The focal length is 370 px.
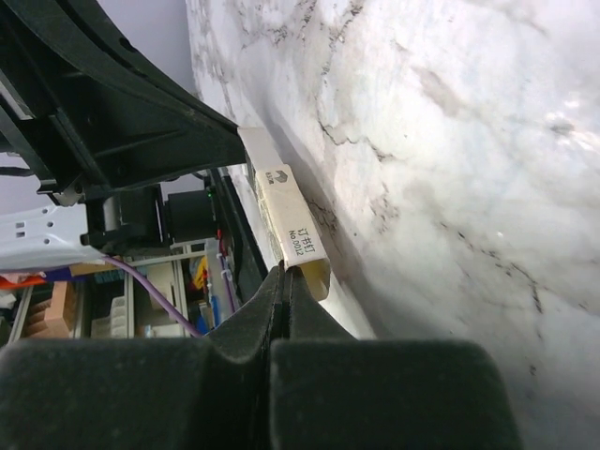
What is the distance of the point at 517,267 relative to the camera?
7.3cm

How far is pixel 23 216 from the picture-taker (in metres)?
0.390

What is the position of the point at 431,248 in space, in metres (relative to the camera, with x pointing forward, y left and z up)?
(0.097, -0.034, -0.006)

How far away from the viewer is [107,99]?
180 mm

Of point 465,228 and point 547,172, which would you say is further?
point 465,228

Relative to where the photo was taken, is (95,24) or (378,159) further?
(95,24)

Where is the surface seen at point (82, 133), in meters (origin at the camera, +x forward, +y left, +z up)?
(0.180, 0.108, 0.046)

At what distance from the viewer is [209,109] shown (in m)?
0.193

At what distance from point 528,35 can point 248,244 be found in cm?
32.1

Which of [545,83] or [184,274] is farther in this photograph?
[184,274]

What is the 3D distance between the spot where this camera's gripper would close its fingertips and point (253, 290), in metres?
0.226

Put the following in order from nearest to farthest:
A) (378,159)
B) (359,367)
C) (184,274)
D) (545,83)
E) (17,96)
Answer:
1. (359,367)
2. (545,83)
3. (378,159)
4. (17,96)
5. (184,274)

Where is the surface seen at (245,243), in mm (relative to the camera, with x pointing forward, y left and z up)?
(381, 59, -17)

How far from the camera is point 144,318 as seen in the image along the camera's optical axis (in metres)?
2.659

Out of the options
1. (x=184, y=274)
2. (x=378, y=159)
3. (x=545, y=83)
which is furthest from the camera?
(x=184, y=274)

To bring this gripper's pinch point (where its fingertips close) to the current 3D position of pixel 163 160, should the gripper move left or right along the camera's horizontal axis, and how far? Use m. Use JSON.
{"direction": "left", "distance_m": 0.071}

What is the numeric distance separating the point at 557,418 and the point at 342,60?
11.5cm

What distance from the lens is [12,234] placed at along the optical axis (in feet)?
1.251

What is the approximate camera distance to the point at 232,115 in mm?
332

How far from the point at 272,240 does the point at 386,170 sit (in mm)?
67

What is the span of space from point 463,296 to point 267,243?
19.8 centimetres

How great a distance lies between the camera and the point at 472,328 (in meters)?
0.087

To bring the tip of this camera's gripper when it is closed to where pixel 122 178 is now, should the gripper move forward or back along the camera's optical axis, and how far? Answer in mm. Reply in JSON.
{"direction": "forward", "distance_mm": 54}

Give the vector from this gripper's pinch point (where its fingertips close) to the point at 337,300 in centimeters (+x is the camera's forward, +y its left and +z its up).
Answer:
(1.5, -2.1, -1.3)

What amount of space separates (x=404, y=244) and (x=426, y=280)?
0.042ft

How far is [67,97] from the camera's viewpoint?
0.171 meters

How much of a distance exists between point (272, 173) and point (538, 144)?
0.111m
